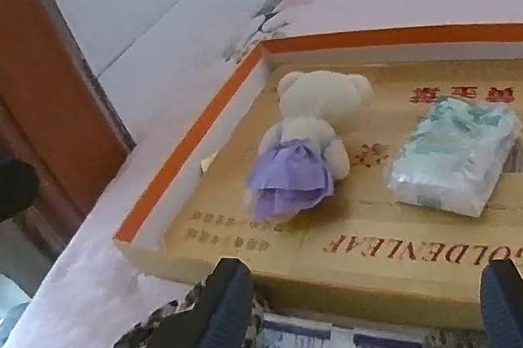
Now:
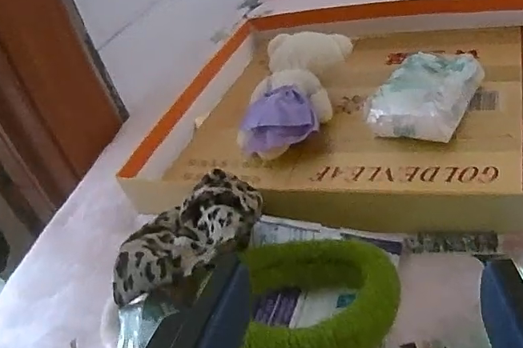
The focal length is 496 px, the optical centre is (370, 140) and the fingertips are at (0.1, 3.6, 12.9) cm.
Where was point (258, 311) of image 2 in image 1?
out of view
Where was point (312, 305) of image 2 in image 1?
out of view
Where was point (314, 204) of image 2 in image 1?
[325, 295]
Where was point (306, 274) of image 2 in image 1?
out of view
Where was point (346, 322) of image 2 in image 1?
out of view
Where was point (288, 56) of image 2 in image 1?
[301, 101]
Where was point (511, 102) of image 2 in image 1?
out of view
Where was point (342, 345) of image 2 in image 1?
out of view
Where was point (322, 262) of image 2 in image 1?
out of view
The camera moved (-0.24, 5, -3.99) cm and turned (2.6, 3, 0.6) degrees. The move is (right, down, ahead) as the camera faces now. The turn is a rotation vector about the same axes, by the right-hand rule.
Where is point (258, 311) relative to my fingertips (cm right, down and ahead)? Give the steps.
Match in image 1: out of view, so can't triangulate
Depth by eye ≈ 18.9 cm
Right of the camera ≈ -4.5 cm
Down from the camera ≈ 6.9 cm
Offset = (right, down, depth) - fingertips = (-4.5, 6.9, 18.9) - (0.1, 3.6, 12.9) = (-4.6, 3.3, 6.0) cm
Between the fingers? no
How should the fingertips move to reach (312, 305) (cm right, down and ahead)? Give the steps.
Match in image 1: out of view, so can't triangulate
Depth by eye ≈ 19.4 cm
Right of the camera ≈ -2.4 cm
Down from the camera ≈ 6.8 cm
Offset = (right, down, depth) - fingertips = (-2.4, 6.8, 19.4) - (0.1, 3.6, 12.9) = (-2.5, 3.2, 6.5) cm
Between the fingers? no
